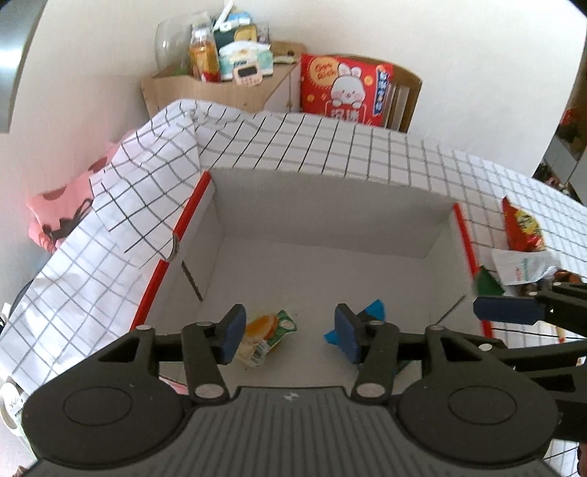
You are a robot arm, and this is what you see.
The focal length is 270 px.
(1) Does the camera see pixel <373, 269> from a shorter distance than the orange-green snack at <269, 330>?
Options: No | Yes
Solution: No
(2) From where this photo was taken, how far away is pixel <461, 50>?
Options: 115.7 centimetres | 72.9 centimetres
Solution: 72.9 centimetres
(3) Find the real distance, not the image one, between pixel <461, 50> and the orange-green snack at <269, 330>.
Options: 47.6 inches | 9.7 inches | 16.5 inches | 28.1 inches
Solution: 47.6 inches
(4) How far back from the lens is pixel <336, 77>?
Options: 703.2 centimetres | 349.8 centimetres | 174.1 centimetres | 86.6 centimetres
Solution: 86.6 centimetres
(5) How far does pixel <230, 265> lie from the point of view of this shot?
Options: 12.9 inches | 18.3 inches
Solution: 12.9 inches
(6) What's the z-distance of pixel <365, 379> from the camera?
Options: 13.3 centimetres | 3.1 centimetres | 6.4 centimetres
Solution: 6.4 centimetres
